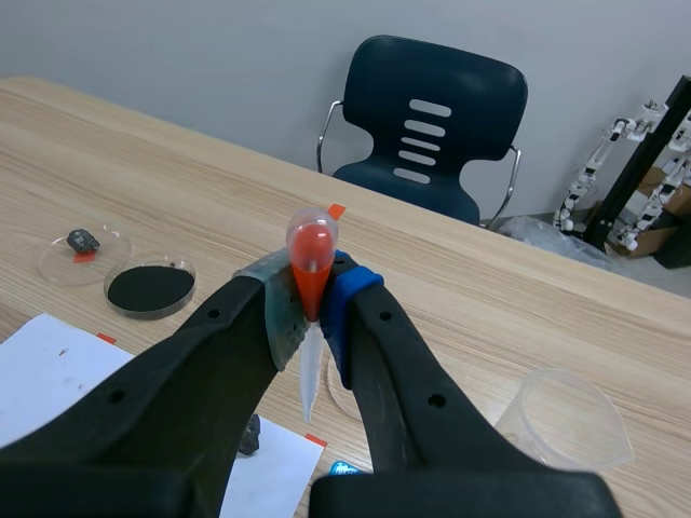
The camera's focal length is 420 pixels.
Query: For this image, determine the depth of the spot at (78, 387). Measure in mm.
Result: 349 mm
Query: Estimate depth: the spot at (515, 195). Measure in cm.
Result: 177.3 cm
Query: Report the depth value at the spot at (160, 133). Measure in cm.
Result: 67.1 cm
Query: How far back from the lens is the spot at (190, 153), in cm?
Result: 64.0 cm
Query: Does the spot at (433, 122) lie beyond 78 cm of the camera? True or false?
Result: True
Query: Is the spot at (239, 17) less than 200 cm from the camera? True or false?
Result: True
